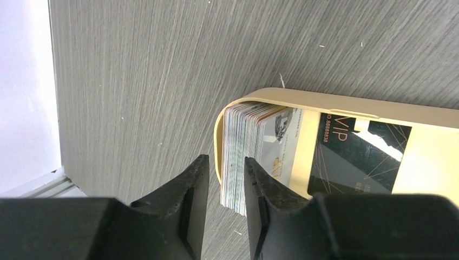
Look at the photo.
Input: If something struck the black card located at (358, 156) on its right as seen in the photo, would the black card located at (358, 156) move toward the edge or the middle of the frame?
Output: the middle
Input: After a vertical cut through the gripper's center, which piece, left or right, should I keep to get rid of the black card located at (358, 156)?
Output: left
